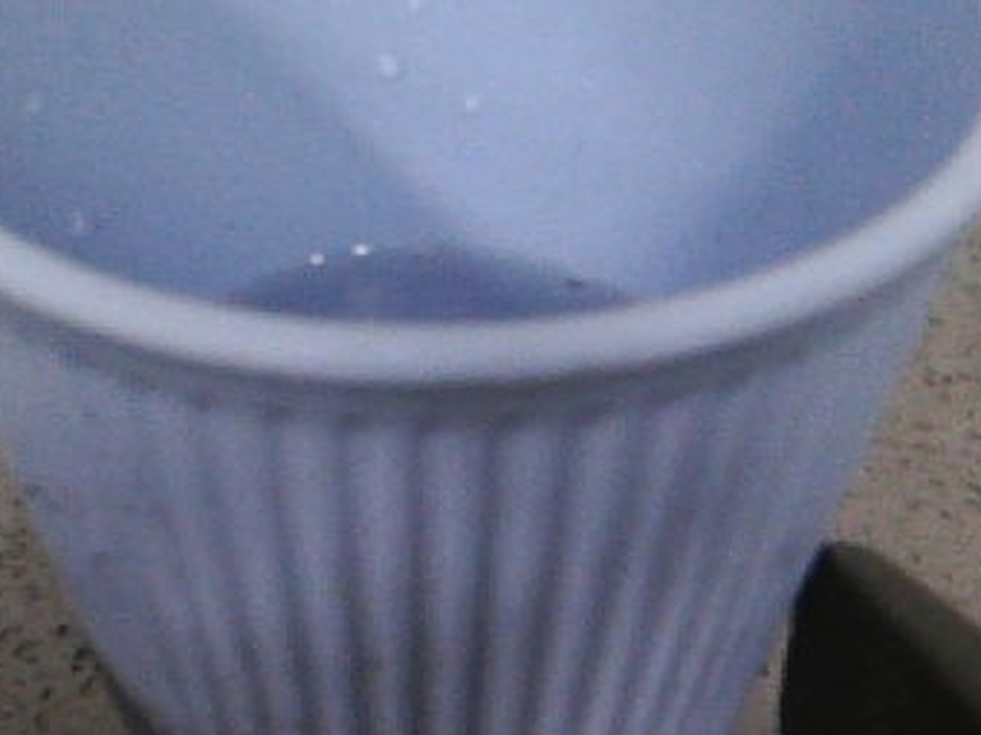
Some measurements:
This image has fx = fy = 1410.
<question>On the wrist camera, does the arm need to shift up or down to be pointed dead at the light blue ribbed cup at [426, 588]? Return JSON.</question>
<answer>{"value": "up"}</answer>
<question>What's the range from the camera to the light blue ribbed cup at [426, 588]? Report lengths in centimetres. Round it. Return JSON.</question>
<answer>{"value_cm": 8}</answer>
